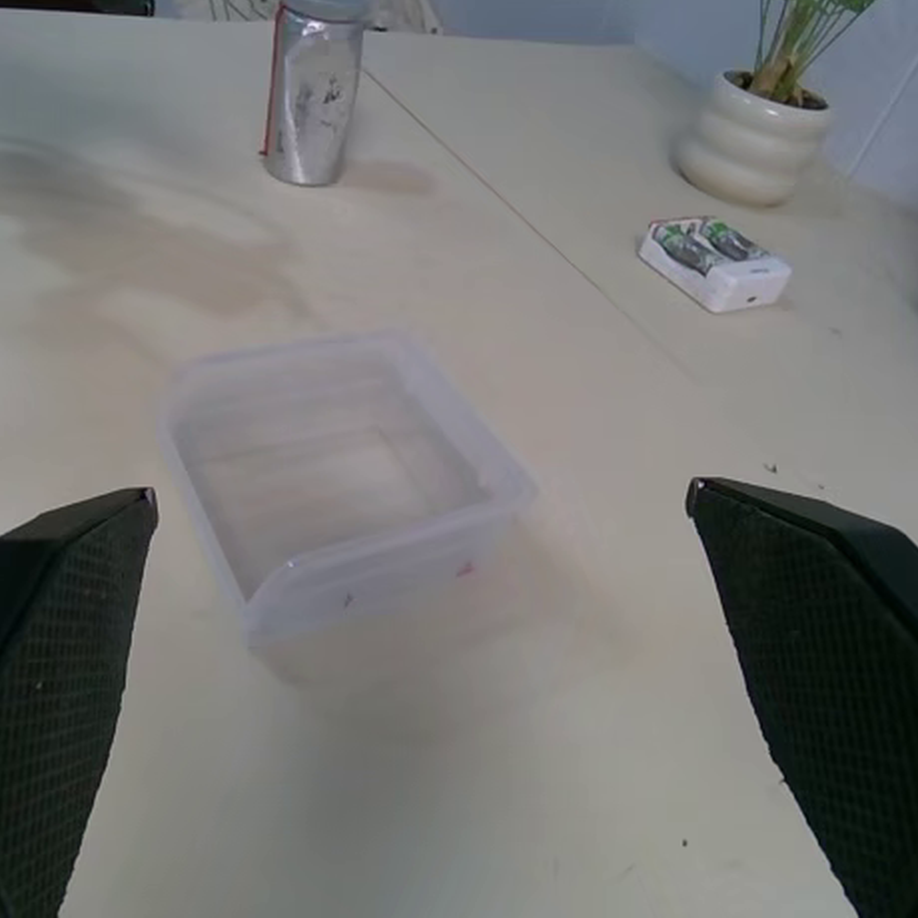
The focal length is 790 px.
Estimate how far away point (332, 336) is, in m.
0.40
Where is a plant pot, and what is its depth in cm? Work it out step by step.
Pixel: (749, 136)
Edge pixels: (691, 122), (809, 164)
Apparent size = √((809 − 691)² + (164 − 122)²) = 125 px
Actual size ≈ 9.9 cm
Distance = focal length × actual size / apparent size = 790 × 9.9 / 125 = 62.6 cm
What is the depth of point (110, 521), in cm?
8.7
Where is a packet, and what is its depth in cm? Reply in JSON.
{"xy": [713, 264], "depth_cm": 50.8}
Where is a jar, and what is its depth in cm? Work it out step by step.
Pixel: (310, 86)
Edge pixels: (270, 77), (357, 87)
Apparent size = √((357 − 270)² + (87 − 77)²) = 88 px
Actual size ≈ 5.3 cm
Distance = focal length × actual size / apparent size = 790 × 5.3 / 88 = 47.6 cm
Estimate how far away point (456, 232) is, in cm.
52.1
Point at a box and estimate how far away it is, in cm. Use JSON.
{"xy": [340, 483], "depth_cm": 32.3}
